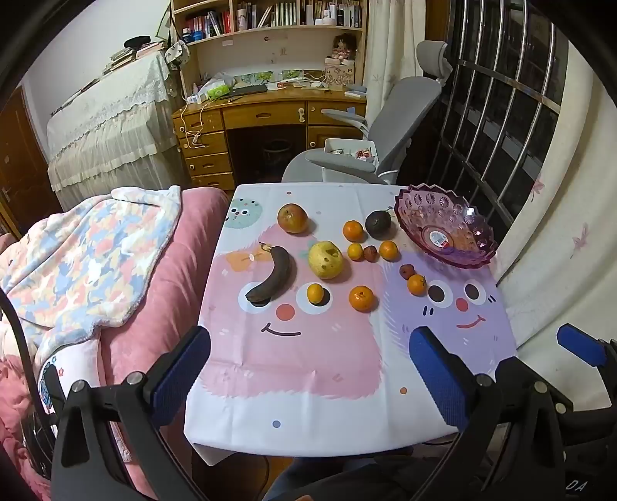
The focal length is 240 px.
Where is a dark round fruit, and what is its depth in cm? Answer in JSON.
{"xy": [378, 223], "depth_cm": 50.1}
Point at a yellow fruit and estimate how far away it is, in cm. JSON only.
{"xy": [326, 258], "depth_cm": 42.9}
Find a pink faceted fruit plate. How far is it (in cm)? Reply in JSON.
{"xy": [448, 228], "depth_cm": 55.2}
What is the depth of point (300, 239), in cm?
53.5
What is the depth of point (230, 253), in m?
0.515
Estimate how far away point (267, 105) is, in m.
1.124
